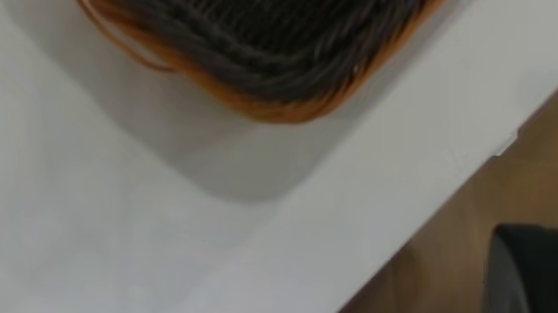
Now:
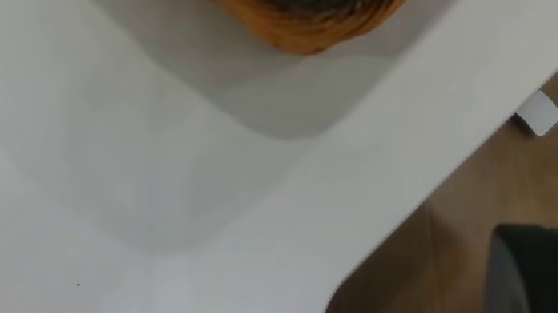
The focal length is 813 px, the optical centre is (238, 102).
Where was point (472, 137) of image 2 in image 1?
[430, 203]
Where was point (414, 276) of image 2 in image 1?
[374, 296]
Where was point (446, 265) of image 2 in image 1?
[406, 285]
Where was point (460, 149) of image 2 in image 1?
[418, 215]
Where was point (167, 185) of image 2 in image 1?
[127, 252]
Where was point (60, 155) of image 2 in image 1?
[18, 221]
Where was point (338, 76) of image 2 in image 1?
[299, 140]
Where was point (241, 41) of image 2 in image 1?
[202, 104]
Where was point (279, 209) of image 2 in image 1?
[240, 277]
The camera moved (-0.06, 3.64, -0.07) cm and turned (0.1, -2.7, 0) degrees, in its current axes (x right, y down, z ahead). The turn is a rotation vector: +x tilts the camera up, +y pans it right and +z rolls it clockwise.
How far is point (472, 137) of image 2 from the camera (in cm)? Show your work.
In image 1: (430, 203)
Lens distortion: small
Corrected for the turn = (430, 203) rotated by (-0.1, 2.7, 0) degrees = (471, 206)
Parallax in y = 206 − 137 = 69 px
Pixels from centre = 206 − 102 = 104 px
Depth = (focal length × move down − pixels from centre × move ahead) / parallax = (813 × 3.64 − 104 × (-0.07)) / 69 = (2959.32 − (-7.28)) / 69 = 2966.6 / 69 = 43.0 cm
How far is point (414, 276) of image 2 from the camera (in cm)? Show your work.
In image 1: (374, 296)
Lens distortion: small
Corrected for the turn = (374, 296) rotated by (-0.1, 2.7, 0) degrees = (414, 299)
Parallax in y = 299 − 276 = 23 px
Pixels from centre = 299 − 102 = 197 px
Depth = (focal length × move down − pixels from centre × move ahead) / parallax = (813 × 3.64 − 197 × (-0.07)) / 23 = (2959.32 − (-13.79)) / 23 = 2973.11 / 23 = 129.3 cm
